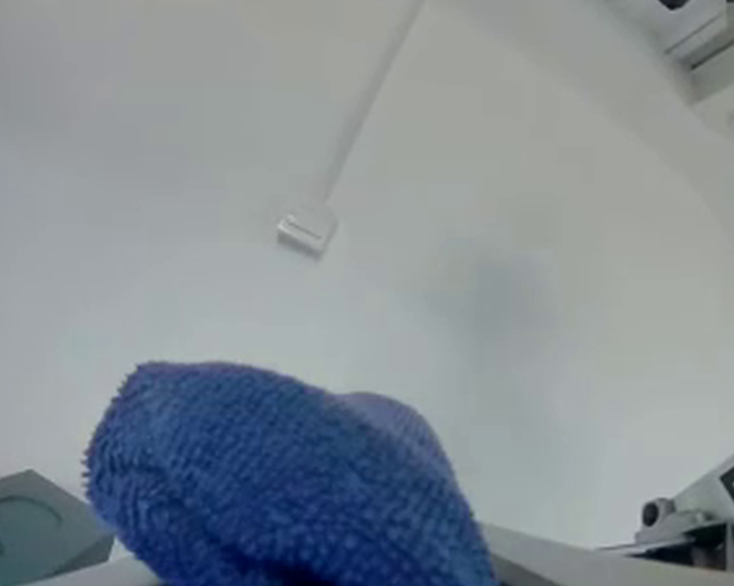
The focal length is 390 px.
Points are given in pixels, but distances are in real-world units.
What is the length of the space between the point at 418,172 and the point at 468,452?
0.576 m

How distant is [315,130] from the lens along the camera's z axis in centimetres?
74.9

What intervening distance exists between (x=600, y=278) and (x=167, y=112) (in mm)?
1016

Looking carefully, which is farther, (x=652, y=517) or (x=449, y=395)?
(x=449, y=395)

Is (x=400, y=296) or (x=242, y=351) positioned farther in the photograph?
(x=400, y=296)

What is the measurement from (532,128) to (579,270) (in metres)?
0.359

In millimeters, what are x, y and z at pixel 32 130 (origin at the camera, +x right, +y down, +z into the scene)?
(-662, -341, 610)

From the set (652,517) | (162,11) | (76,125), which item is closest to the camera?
(652,517)

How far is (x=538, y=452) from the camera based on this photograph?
771mm

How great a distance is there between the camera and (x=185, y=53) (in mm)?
708

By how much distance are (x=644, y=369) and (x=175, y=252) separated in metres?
1.107

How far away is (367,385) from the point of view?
70.3 centimetres

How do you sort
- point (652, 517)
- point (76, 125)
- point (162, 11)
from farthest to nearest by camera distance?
point (162, 11) → point (76, 125) → point (652, 517)

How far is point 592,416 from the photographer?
0.819 m

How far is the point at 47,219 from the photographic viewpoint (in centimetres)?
60.0

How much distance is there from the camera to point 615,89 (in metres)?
1.003

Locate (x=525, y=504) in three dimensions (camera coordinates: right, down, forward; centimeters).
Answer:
(34.8, 45.2, 74.8)

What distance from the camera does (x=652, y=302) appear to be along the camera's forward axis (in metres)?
0.914

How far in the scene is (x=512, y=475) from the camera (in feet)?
2.457

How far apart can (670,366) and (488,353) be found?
0.595 metres

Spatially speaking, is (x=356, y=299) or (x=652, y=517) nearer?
(x=652, y=517)

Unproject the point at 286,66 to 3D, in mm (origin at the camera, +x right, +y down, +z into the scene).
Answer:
(-163, -478, 757)

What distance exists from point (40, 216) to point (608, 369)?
4.116ft
